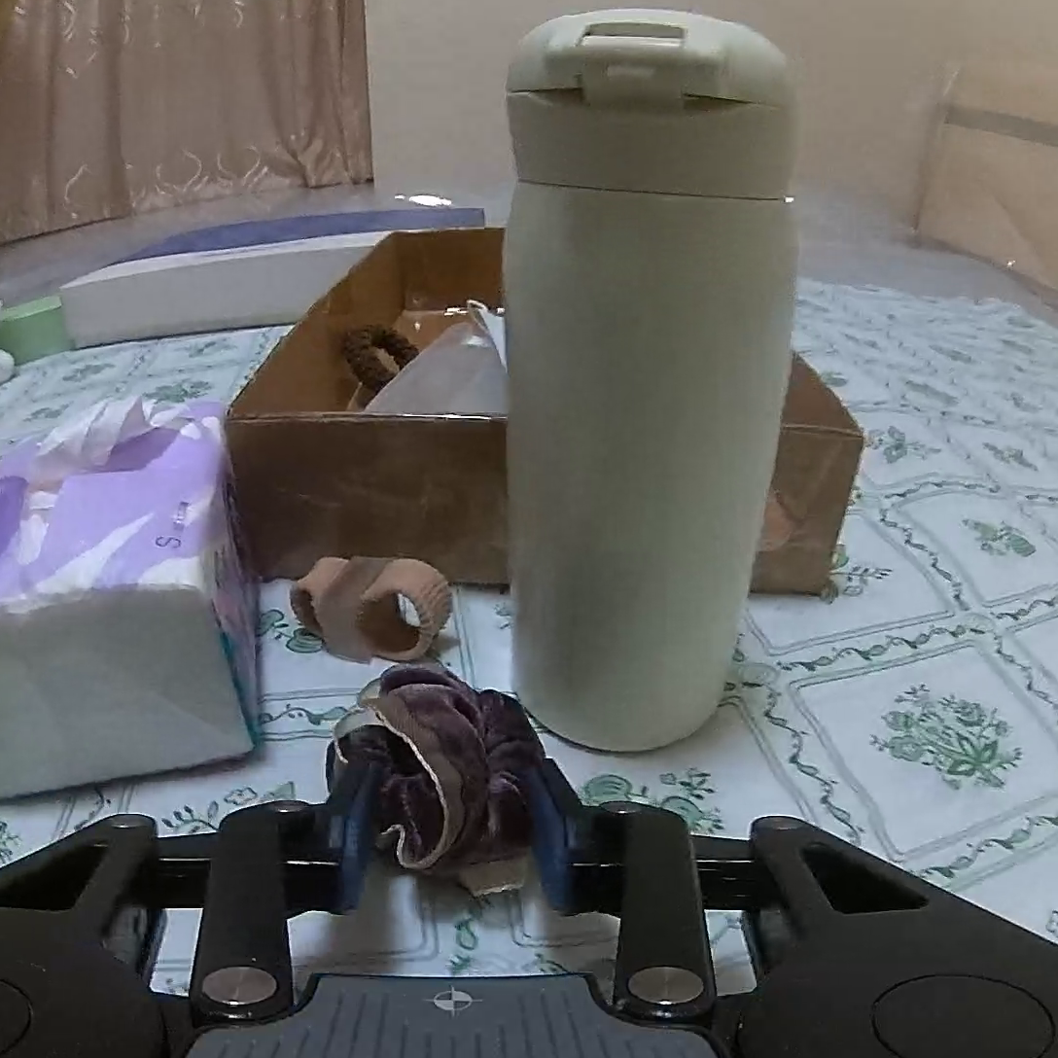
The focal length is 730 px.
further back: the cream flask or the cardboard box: cardboard box
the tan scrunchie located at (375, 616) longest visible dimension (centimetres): 5
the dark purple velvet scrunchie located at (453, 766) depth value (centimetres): 13
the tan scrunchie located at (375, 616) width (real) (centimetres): 3
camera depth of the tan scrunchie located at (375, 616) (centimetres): 22
